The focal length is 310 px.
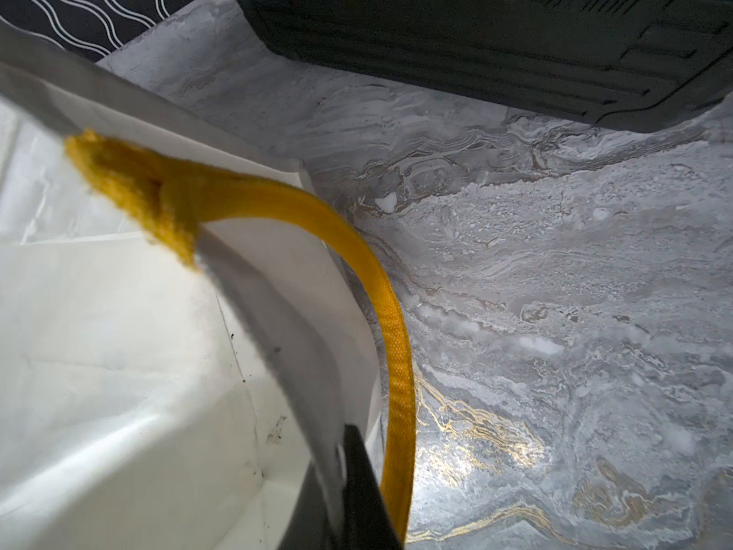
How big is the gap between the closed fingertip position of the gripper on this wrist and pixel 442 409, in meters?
0.219

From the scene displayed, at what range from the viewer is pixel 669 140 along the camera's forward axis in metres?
0.270

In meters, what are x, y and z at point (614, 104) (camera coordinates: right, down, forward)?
(0.176, -0.114, 0.233)

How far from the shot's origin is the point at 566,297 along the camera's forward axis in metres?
0.276

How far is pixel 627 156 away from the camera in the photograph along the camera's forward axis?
27.4 cm

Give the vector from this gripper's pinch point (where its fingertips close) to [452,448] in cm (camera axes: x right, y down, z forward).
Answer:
(8.3, 9.6, 19.1)

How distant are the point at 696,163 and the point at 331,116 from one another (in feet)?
1.028

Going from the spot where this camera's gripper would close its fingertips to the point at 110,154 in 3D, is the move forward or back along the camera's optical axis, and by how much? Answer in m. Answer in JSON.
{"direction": "back", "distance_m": 0.034}

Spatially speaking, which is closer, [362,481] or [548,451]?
[362,481]

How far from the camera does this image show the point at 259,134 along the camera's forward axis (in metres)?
0.334

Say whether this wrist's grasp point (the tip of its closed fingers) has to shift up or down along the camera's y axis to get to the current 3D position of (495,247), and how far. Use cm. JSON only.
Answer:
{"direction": "up", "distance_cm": 7.2}

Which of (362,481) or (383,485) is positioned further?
(383,485)

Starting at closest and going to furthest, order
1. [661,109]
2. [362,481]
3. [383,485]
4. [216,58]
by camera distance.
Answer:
1. [362,481]
2. [383,485]
3. [661,109]
4. [216,58]

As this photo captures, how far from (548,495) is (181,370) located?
13.06 inches

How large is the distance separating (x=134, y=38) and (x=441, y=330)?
1.675 feet

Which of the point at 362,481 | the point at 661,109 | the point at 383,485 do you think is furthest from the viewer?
the point at 661,109

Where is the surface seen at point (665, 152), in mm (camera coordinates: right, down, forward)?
(243, -94, 270)

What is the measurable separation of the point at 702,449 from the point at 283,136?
1.447 feet

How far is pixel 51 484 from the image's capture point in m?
0.231

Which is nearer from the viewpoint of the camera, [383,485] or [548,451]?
[383,485]

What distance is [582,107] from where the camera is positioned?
244 mm

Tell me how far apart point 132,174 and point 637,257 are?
341 millimetres

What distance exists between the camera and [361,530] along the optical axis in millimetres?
61

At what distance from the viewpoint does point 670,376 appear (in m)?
0.262

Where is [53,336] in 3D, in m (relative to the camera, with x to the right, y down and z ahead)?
(-0.235, 0.043, 0.212)

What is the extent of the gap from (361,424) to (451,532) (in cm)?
23.2

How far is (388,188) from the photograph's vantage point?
0.306 m
